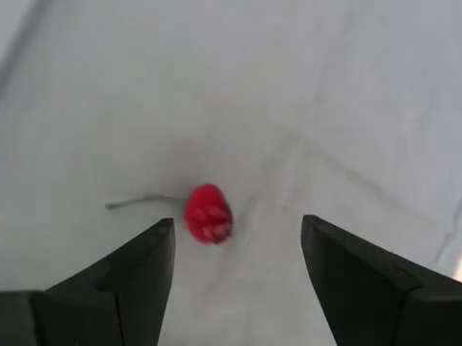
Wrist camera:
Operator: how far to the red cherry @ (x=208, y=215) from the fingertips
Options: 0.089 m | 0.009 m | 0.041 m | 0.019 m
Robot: 0.019 m
